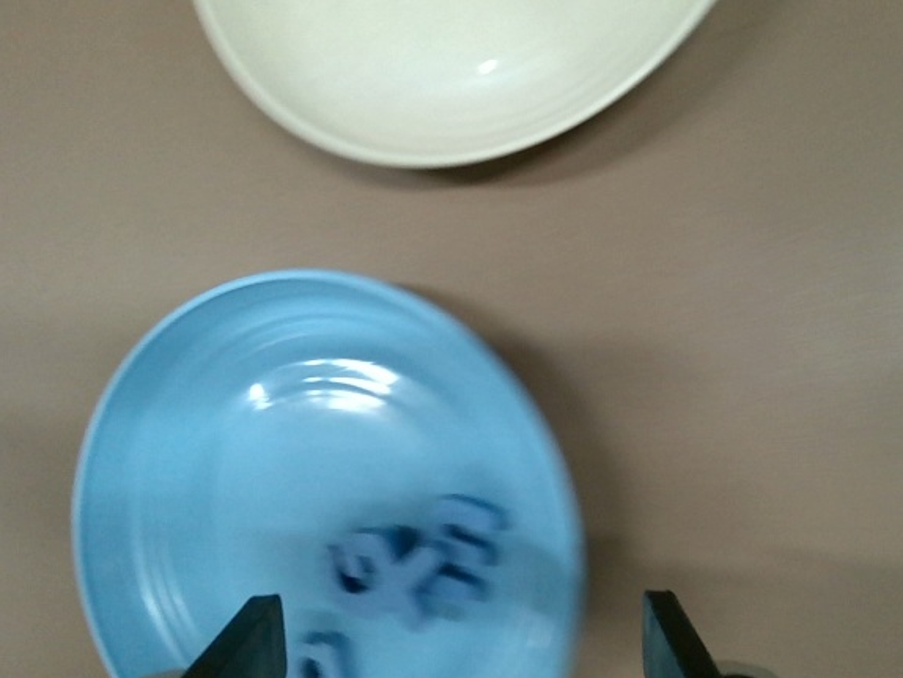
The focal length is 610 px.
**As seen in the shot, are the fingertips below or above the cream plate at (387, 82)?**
The fingertips appear below the cream plate at (387, 82) in the shot.

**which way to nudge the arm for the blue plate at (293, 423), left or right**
For the blue plate at (293, 423), it's left.

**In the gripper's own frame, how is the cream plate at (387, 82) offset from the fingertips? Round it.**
Move the gripper 3 centimeters to the left, 16 centimeters up and 8 centimeters forward.

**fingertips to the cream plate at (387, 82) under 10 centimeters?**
no

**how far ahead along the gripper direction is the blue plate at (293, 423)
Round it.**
I'd say 8 centimeters.

